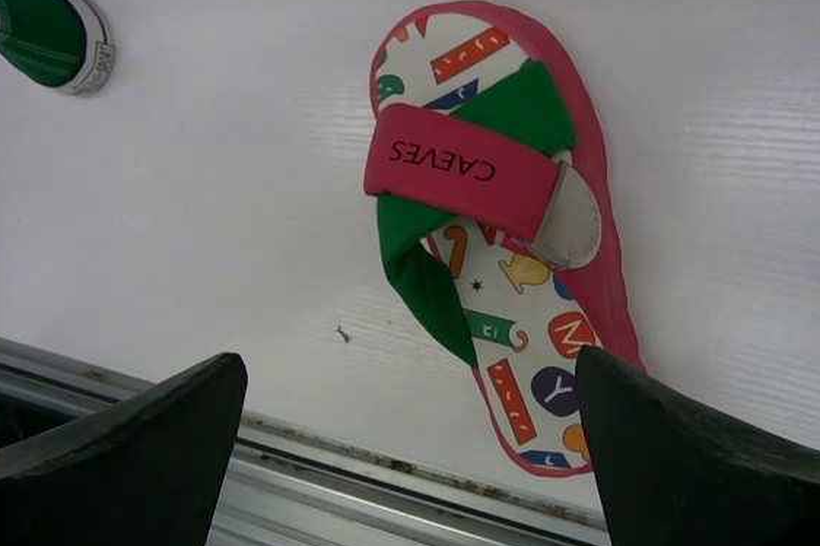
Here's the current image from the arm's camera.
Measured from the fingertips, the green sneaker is 381 millimeters away.
